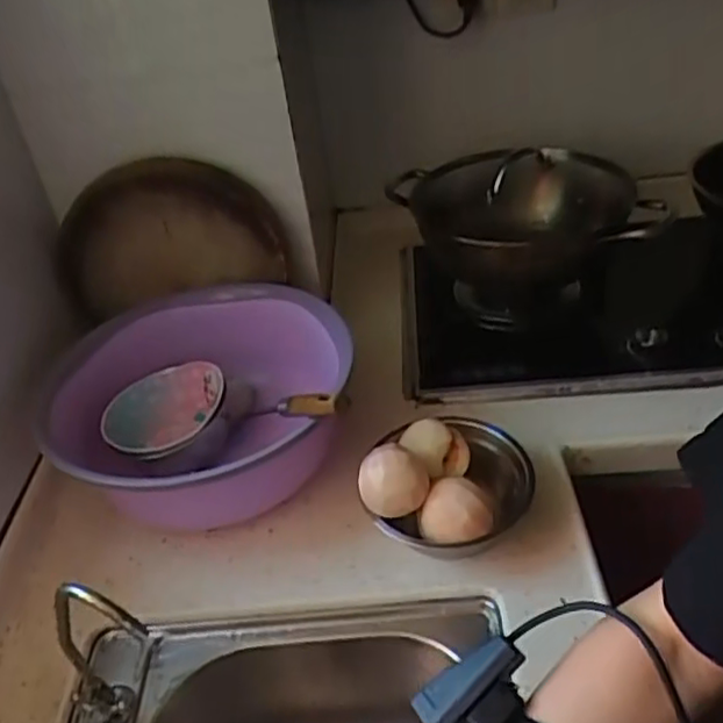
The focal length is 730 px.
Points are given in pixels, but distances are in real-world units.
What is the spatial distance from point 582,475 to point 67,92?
78.6 cm

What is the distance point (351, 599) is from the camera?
2.307 ft

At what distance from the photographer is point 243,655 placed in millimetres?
694

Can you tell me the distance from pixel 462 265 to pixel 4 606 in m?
0.62

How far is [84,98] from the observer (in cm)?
92.8

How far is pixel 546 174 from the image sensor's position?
0.95 metres

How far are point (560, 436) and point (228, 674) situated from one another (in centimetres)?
43.3

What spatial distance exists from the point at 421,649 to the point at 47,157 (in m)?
0.83

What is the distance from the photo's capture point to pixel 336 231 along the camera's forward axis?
3.745 ft

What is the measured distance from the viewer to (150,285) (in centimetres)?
94.0

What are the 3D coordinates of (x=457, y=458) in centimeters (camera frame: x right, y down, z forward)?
(9.6, 9.7, 72.9)

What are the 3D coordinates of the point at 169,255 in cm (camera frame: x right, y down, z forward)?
(-23.7, -13.1, 90.1)

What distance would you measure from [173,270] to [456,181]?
1.279ft

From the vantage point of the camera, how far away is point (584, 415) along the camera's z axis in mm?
846

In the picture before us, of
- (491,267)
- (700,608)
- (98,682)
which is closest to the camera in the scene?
(700,608)

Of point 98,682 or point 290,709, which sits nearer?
point 98,682

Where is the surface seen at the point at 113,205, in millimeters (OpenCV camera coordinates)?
(-284, -179, 836)

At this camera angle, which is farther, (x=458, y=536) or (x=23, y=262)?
(x=23, y=262)

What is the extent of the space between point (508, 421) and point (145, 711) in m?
0.49

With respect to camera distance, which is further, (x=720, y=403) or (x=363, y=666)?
(x=720, y=403)

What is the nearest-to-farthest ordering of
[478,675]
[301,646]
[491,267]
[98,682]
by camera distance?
[478,675] < [98,682] < [301,646] < [491,267]

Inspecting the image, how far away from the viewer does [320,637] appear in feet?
2.28

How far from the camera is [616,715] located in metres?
0.40
